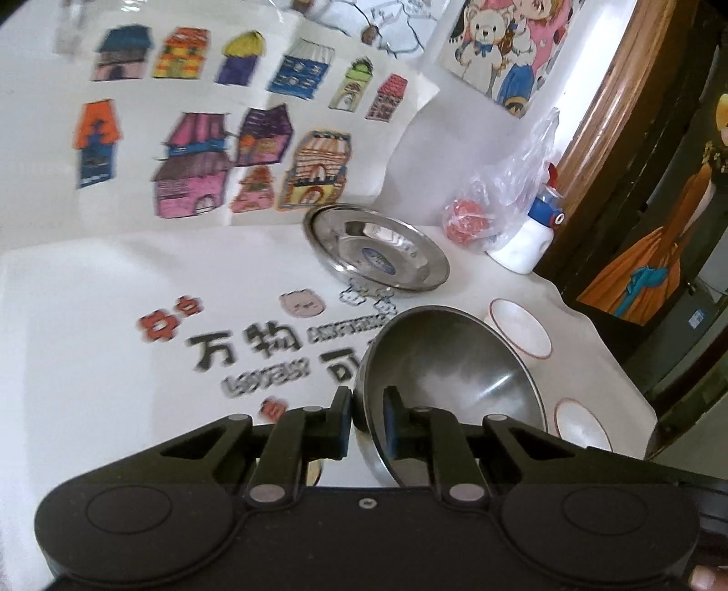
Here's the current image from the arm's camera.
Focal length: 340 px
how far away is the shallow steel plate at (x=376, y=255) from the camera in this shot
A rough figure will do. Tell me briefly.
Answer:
39 centimeters from the camera.
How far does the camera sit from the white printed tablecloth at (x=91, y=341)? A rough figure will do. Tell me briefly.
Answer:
18 centimeters.
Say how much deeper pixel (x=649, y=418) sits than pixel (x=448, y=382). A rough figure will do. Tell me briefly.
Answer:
Roughly 21 centimeters farther from the camera.
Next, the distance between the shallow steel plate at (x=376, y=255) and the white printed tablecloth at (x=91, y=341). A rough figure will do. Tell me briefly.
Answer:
My estimate is 31 centimeters.
